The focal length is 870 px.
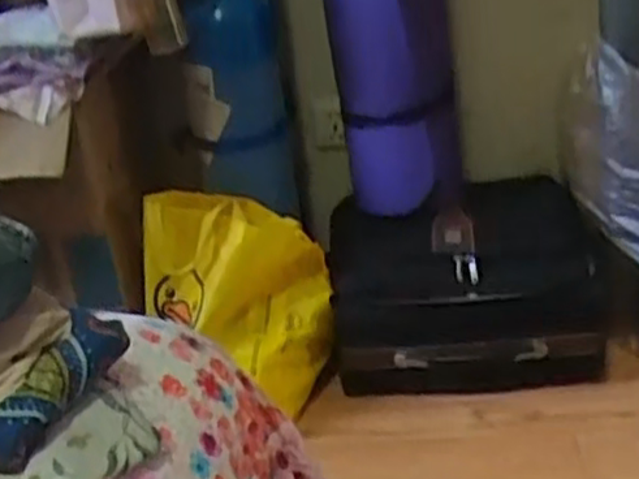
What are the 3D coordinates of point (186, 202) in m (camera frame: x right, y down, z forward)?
(-0.213, -0.060, 1.388)

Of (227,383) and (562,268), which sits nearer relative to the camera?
(227,383)

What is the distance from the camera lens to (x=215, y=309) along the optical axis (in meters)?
1.545

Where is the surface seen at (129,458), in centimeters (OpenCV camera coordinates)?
(-14.7, 17.0, 66.8)

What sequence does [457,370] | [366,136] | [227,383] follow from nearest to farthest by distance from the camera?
[227,383] < [457,370] < [366,136]

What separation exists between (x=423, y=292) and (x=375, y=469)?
0.958 ft

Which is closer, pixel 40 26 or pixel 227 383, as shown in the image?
pixel 227 383

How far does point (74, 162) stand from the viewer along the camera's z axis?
1.344 m

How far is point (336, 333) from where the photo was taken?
1444 mm

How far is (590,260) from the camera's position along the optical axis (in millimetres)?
1500

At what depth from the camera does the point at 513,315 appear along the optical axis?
1.395m

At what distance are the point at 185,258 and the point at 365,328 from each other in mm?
326

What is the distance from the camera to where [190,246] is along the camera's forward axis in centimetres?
145.5

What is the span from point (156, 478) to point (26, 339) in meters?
0.149

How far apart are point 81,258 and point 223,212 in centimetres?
26.2

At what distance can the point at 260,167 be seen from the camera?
1.639m

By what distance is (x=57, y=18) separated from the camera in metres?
1.306

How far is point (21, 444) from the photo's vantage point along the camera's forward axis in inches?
24.77

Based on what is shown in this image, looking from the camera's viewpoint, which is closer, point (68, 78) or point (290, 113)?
point (68, 78)

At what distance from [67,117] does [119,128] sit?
0.147 m

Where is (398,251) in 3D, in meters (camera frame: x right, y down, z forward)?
(0.131, 0.021, 1.443)

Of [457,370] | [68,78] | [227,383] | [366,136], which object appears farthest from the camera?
[366,136]

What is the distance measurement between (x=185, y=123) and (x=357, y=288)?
1.340 feet
